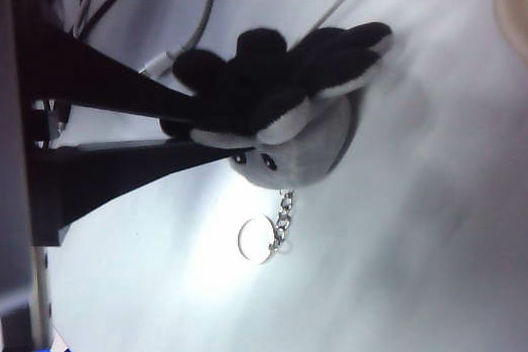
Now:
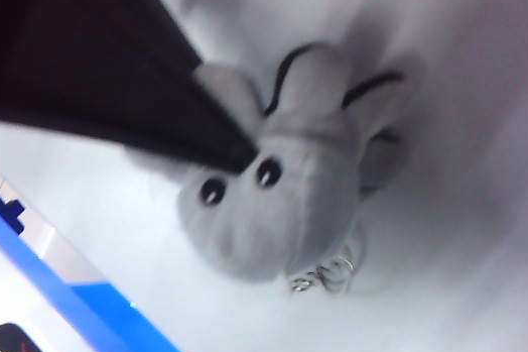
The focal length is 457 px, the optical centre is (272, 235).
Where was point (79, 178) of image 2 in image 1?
out of view
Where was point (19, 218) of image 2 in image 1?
out of view
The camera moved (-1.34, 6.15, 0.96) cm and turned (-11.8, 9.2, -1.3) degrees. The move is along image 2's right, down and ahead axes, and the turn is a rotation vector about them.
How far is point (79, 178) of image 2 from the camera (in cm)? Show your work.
Same point in image 1: out of view, so can't triangulate
Estimated depth ≈ 26.2 cm
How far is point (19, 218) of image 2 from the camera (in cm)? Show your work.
Same point in image 1: out of view, so can't triangulate
Estimated depth ≈ 30.2 cm
